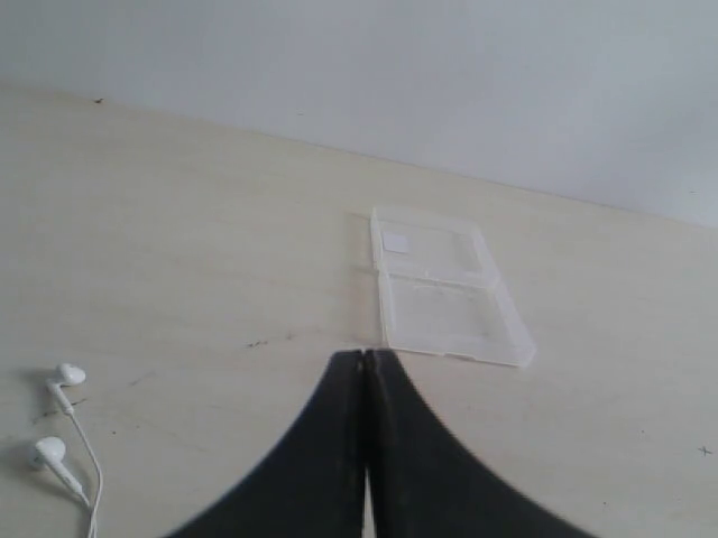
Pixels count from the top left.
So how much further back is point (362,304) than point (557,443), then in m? 0.075
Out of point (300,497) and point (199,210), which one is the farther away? point (199,210)
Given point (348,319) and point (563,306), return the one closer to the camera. point (348,319)
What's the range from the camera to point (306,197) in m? 0.563
